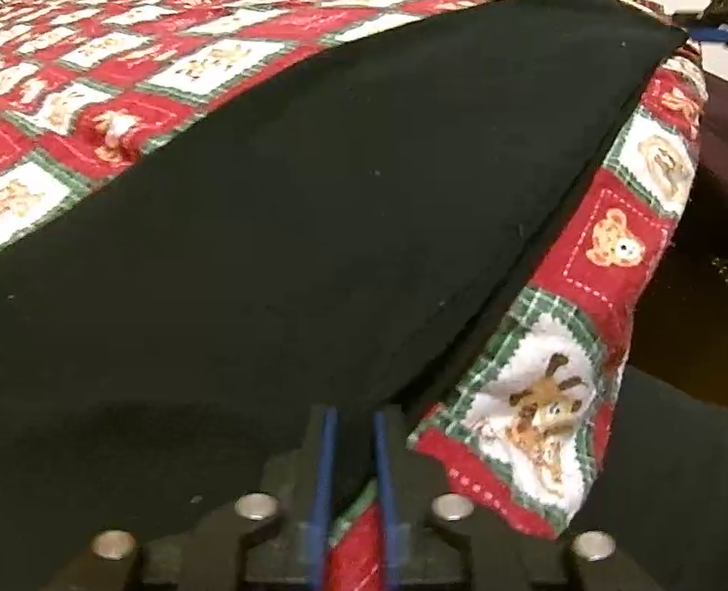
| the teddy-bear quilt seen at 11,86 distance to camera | 31.6 cm. |
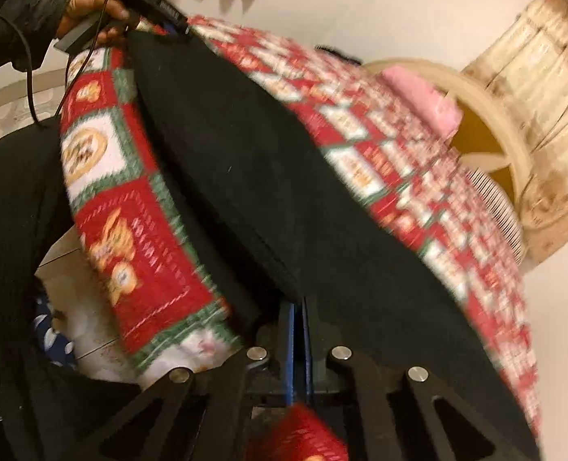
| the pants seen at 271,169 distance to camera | 19.0 cm. |
